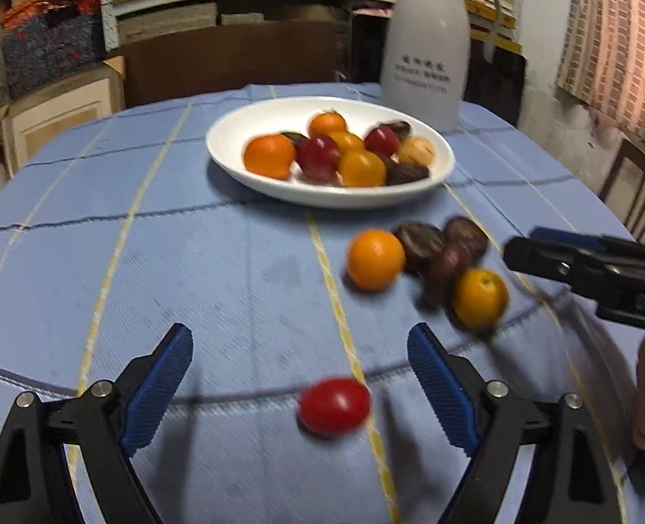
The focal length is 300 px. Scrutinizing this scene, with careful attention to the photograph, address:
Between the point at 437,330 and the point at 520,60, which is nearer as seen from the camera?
the point at 437,330

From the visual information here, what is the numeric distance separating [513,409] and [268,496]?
0.106m

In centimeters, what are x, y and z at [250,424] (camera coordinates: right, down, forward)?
(-3.3, 7.9, 12.8)

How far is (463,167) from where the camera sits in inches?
13.38

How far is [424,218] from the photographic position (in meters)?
0.254

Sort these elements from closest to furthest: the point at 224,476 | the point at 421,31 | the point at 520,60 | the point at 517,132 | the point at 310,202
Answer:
the point at 224,476, the point at 310,202, the point at 421,31, the point at 517,132, the point at 520,60

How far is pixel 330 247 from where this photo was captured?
218mm

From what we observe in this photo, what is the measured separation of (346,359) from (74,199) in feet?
1.061

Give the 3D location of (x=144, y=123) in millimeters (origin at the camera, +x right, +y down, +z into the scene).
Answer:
(-296, -231, 401)

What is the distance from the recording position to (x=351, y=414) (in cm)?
11.4

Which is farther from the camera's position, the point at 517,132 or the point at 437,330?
the point at 517,132

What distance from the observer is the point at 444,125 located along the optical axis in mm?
417

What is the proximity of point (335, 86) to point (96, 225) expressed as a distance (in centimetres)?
52.8

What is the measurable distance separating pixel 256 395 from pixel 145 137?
40.4 centimetres

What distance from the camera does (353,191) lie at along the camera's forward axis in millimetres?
205

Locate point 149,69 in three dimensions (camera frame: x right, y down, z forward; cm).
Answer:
(-62.6, -70.7, 80.6)

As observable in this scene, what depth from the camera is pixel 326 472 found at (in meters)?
0.114

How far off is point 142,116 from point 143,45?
693 mm

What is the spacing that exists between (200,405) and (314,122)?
28.7 centimetres

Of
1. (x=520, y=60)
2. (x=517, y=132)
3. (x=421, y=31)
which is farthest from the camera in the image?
(x=520, y=60)

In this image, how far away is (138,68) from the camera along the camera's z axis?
0.786 meters

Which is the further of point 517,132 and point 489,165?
point 517,132

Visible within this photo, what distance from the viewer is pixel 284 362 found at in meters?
0.154
